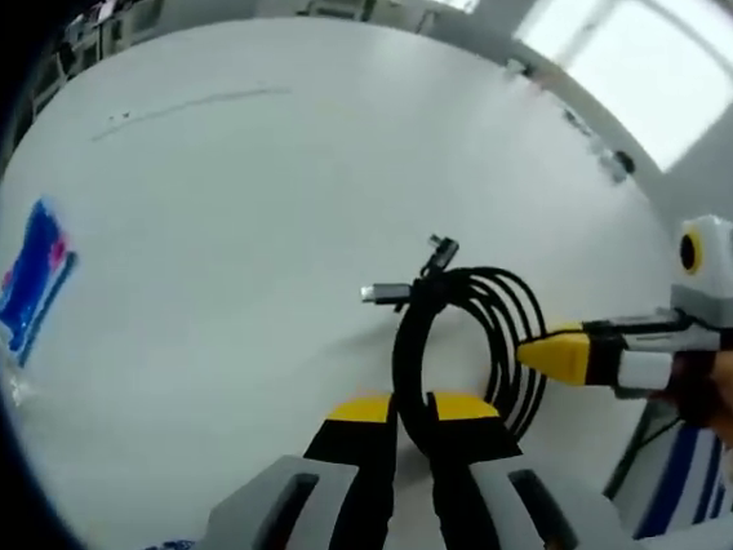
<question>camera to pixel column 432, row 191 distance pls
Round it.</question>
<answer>25 centimeters</answer>
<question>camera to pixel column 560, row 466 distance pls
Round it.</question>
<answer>14 centimeters</answer>
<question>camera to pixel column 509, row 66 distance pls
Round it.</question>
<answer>77 centimeters</answer>
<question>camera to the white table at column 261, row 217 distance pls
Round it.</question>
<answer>19 centimeters</answer>
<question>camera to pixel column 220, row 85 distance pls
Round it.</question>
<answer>26 centimeters</answer>
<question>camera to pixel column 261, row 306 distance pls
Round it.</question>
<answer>16 centimeters</answer>
